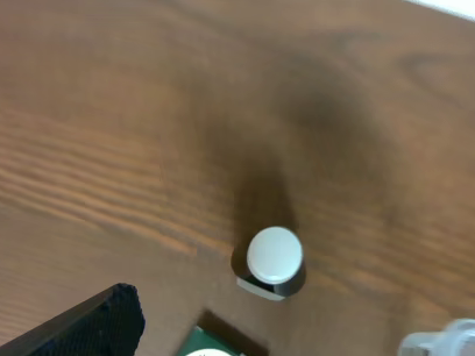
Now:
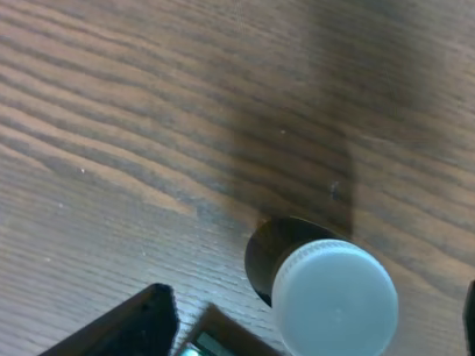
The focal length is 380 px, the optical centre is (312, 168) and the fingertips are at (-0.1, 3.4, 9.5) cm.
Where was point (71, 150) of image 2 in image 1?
[116, 217]
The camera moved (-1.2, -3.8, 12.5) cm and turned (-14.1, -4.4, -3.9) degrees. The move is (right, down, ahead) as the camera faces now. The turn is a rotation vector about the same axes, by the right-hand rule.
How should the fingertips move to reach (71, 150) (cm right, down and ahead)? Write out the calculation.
In image 1: (116, 217)
Lens distortion: small
With the camera's turn undone = (116, 217) rotated by (14.1, 4.4, 3.9) degrees = (152, 111)
Disparity in x = 152 - 71 = 81 px
Pixels from centre = 152 - 312 = -160 px
Depth = (focal length * move right - pixels from centre * move ahead) / disparity = (380 * (-1.2) - (-160) * 12.5) / 81 = (-456 - (-2000)) / 81 = 1544 / 81 = 19.1 cm
Right of the camera ~ -12.3 cm
Down from the camera ~ -0.9 cm
Offset = (right, down, depth) - fingertips = (-12.3, -0.9, 19.1) - (-0.1, 3.4, 9.5) = (-12.2, -4.3, 9.6) cm
Would closing now pinch that exact spot? no
